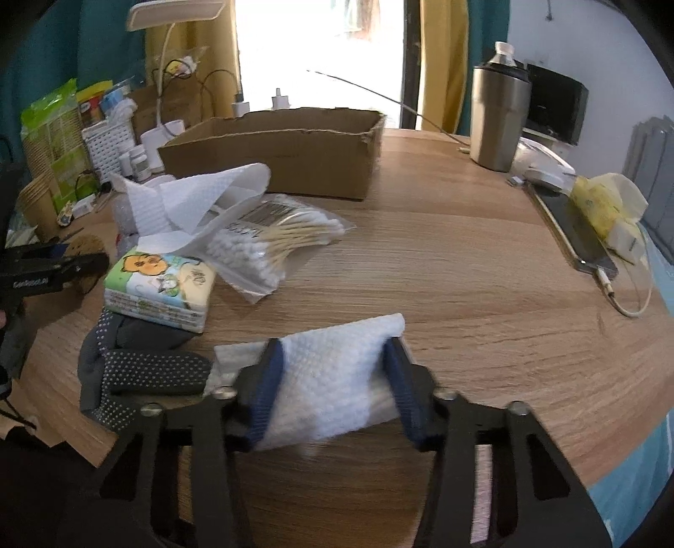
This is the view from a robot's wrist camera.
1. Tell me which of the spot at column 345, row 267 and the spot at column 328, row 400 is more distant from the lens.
Of the spot at column 345, row 267 and the spot at column 328, row 400, the more remote from the camera is the spot at column 345, row 267.
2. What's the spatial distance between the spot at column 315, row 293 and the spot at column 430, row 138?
Measured in 3D, the distance from the spot at column 315, row 293 to the spot at column 430, row 138 is 16.2 inches.
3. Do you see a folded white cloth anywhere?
yes
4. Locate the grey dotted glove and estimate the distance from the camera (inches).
column 139, row 366, 4.1 inches
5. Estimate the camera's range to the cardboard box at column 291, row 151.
The depth at the cardboard box at column 291, row 151 is 8.2 inches.
